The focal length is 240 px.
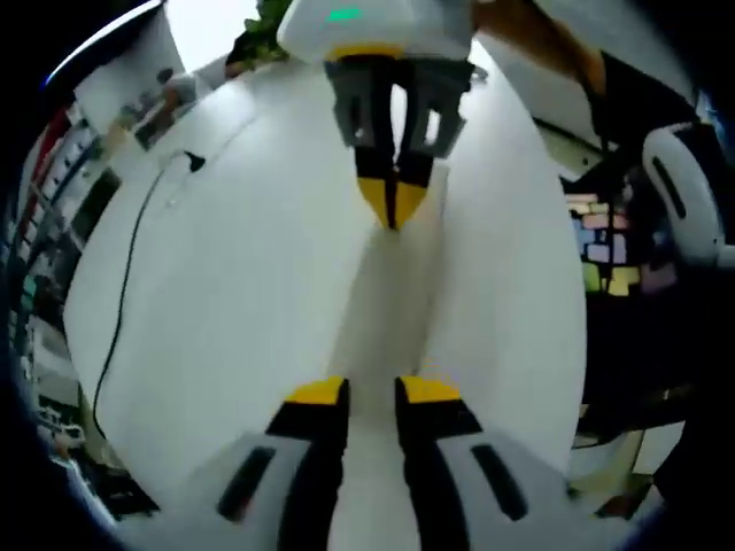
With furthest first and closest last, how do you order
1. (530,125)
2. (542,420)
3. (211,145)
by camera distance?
(211,145) > (530,125) > (542,420)

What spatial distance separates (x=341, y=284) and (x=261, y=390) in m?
0.115

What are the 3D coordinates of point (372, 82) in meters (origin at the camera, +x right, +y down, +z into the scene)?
(-0.001, -0.102, 0.100)

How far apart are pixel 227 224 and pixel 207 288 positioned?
8.4 centimetres

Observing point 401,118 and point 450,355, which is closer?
point 450,355

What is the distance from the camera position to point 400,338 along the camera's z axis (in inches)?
6.85

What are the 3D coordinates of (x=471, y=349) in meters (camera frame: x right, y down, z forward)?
(0.075, 0.059, 0.166)

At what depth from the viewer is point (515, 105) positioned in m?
0.361

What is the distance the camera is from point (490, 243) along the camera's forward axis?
206 mm

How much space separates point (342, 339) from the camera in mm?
177

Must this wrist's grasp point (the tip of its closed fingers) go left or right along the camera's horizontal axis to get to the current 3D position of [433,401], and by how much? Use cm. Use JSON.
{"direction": "right", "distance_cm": 2.6}

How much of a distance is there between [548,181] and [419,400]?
0.318 metres

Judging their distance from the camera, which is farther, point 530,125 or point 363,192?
point 530,125

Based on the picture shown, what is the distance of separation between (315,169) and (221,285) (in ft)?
0.578

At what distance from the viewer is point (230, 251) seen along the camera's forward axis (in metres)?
0.228

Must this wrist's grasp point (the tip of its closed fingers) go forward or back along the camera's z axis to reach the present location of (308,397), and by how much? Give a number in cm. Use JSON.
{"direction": "back", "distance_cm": 3.6}

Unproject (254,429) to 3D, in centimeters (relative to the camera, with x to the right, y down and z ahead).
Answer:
(-9.8, 13.0, 14.7)

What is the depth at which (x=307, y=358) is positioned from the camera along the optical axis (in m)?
0.173

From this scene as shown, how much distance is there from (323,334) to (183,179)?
1.372 ft

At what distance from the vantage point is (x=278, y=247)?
0.223 m

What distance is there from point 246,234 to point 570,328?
34.2cm

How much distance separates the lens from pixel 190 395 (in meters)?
0.159

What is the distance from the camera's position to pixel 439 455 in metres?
0.053

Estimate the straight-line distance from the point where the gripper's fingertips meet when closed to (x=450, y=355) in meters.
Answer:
0.074

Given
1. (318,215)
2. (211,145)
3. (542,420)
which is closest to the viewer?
(542,420)

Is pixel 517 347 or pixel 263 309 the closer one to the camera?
pixel 517 347

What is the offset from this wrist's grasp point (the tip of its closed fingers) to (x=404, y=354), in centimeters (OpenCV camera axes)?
(2.5, 1.0, 4.4)
